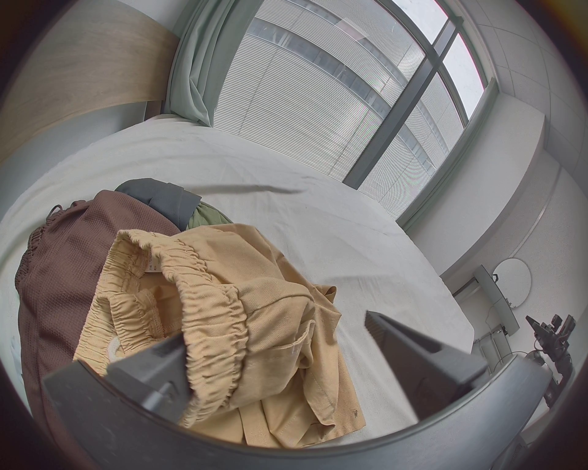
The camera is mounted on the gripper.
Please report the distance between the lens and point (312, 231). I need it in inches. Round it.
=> around 17 in
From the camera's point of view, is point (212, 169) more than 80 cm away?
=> no
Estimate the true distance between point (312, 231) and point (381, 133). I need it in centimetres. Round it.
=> around 135 cm
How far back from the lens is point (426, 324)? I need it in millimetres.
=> around 364 mm
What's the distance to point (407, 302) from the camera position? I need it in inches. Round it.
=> around 16 in
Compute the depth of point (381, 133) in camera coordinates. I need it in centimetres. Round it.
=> around 114 cm
